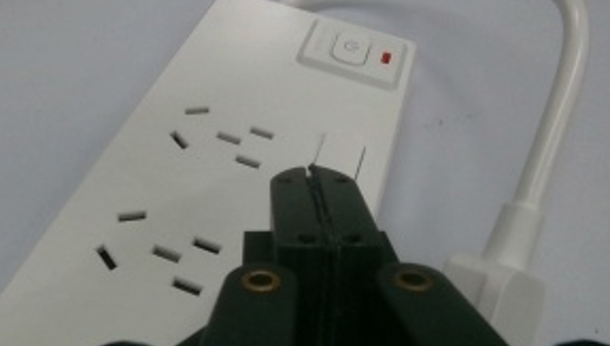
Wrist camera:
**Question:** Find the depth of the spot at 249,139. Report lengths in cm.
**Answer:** ~14.9 cm

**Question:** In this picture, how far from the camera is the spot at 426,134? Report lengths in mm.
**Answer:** ~196 mm

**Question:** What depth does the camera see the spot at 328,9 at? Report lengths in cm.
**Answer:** ~23.6 cm

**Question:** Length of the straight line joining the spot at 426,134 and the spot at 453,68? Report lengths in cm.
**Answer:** ~4.7 cm

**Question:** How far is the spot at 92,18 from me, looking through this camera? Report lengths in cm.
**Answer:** ~21.1 cm

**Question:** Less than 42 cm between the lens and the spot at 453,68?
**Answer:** yes

